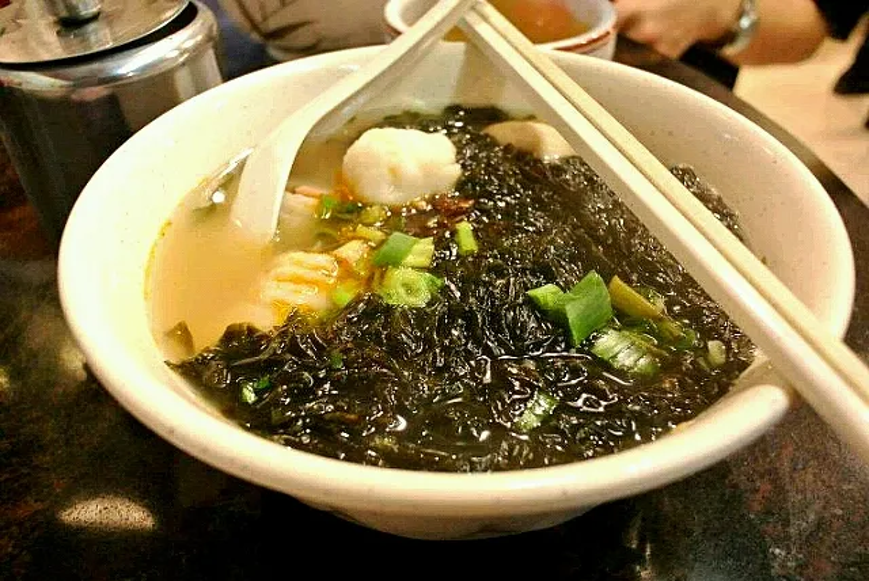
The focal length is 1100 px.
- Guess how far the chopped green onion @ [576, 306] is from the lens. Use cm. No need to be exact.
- It's about 28 centimetres away.
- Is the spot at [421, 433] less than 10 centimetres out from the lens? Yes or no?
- no
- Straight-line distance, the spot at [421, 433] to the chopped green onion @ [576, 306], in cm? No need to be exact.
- I'd say 5 centimetres.
